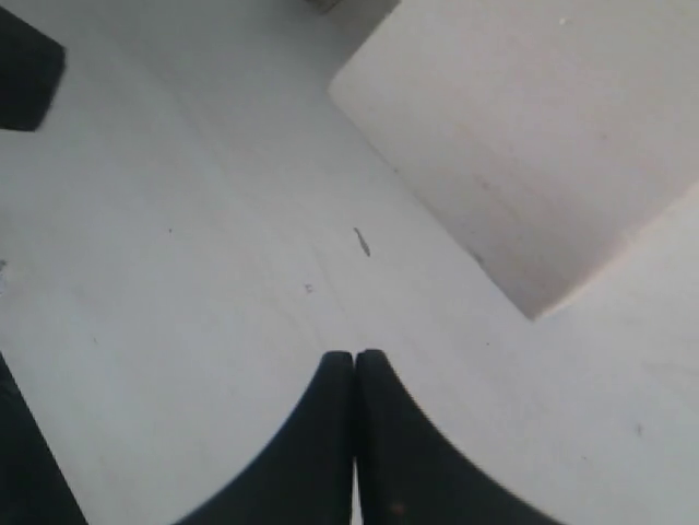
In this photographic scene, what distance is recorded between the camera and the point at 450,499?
0.213ft

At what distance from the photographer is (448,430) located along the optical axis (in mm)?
202

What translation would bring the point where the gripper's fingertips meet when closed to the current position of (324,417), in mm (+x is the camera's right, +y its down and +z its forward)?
(-5, -5, -33)

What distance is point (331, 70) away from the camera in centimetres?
23.8

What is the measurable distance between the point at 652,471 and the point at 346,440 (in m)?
0.14

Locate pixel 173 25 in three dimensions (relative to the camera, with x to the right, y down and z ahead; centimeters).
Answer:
(-9.1, -11.2, 28.4)

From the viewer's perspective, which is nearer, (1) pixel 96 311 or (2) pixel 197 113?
(2) pixel 197 113

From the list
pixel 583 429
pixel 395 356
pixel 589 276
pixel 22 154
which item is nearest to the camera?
pixel 589 276

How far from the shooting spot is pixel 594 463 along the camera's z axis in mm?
179

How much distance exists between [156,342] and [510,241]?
21.0 cm

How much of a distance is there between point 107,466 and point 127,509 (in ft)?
0.08

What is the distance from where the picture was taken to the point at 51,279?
1.028 ft

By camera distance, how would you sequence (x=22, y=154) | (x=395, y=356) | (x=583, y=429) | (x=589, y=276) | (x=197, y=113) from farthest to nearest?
(x=22, y=154), (x=197, y=113), (x=395, y=356), (x=583, y=429), (x=589, y=276)

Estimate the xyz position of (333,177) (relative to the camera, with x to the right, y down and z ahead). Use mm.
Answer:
(-6, -27, 234)

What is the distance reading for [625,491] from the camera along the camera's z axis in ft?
0.57

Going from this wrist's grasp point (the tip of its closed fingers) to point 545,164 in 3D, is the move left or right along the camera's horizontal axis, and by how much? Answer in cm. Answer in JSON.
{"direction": "right", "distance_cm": 4.1}

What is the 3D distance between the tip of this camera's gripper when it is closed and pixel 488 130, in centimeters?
6.6

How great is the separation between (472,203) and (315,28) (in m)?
0.15

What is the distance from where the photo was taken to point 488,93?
0.12m

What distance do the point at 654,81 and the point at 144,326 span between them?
0.25 meters

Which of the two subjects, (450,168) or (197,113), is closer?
(450,168)

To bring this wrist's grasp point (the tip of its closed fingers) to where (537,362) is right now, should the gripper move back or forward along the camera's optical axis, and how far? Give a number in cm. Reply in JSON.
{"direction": "forward", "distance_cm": 7.0}

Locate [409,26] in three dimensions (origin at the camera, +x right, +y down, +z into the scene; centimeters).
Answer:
(1.5, -5.3, 13.4)

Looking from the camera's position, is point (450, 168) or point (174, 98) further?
point (174, 98)

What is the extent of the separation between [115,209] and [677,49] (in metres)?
0.27

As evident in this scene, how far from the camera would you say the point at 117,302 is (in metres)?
0.29

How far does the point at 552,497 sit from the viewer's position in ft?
0.60
